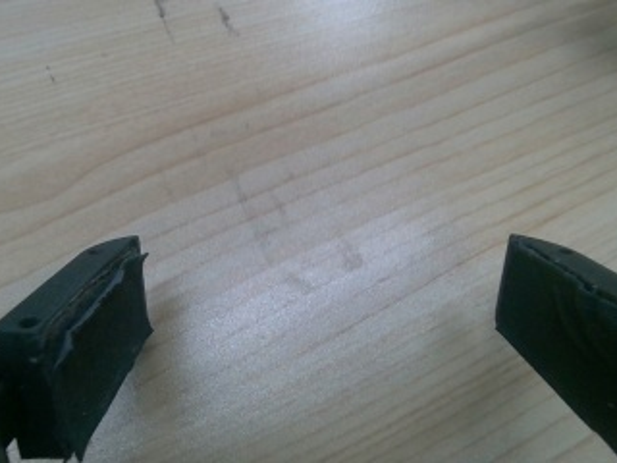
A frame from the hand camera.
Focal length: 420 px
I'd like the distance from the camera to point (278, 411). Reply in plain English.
Point (278, 411) has a depth from the camera of 3.9 in.

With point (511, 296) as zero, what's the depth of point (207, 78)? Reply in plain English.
The depth gap between point (511, 296) and the farther point (207, 78) is 1.9 in.

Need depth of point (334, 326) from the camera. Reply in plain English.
Point (334, 326) lies at roughly 4.3 in from the camera.

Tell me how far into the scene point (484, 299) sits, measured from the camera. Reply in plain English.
From the lens, point (484, 299) is about 4.6 in away.

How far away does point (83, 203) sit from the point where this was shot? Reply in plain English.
The estimated depth of point (83, 203) from the camera is 4.6 in.

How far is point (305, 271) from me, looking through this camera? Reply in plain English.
In this image, the depth of point (305, 271) is roughly 4.5 in.

